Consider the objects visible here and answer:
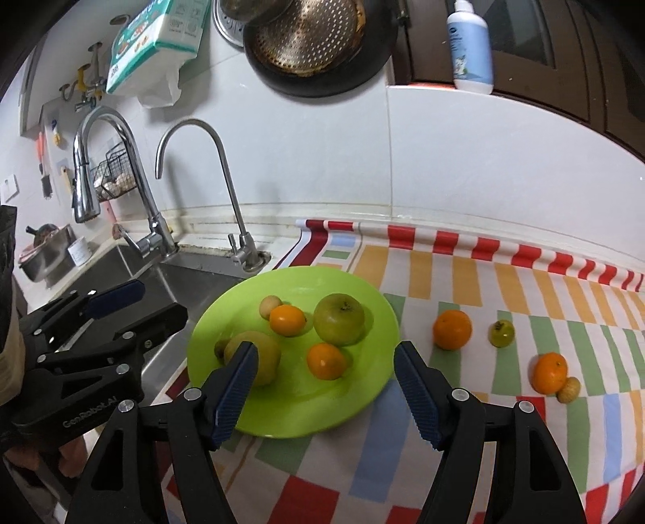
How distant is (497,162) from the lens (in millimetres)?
256

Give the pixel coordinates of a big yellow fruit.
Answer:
[263,359]

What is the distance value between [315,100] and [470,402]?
0.386 meters

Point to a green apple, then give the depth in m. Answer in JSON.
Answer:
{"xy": [340, 319], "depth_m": 0.216}

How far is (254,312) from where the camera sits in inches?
11.25

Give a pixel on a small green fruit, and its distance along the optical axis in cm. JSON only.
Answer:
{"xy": [502, 333], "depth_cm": 19.9}

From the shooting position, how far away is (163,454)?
0.149m

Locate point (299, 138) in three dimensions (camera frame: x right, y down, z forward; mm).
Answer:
(-41, -217, 346)

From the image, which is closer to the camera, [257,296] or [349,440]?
[349,440]

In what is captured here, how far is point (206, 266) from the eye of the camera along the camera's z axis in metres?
0.443

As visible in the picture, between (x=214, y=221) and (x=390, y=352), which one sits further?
(x=214, y=221)

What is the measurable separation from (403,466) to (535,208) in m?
0.376

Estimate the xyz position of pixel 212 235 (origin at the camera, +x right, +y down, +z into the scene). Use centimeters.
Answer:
(-25.6, -9.4, 51.4)

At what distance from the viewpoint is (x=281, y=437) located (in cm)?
15.6

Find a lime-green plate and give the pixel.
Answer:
[363,298]

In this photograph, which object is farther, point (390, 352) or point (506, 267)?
point (506, 267)

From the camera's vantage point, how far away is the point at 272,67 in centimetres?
24.8

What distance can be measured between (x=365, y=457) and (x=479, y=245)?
31.3 centimetres

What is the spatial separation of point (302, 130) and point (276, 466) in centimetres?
41.8

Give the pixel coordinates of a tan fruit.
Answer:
(569,390)

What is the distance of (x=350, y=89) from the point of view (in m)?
0.268

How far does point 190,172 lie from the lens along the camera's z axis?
463 mm

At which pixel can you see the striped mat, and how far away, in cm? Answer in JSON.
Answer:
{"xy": [484, 282], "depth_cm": 28.9}
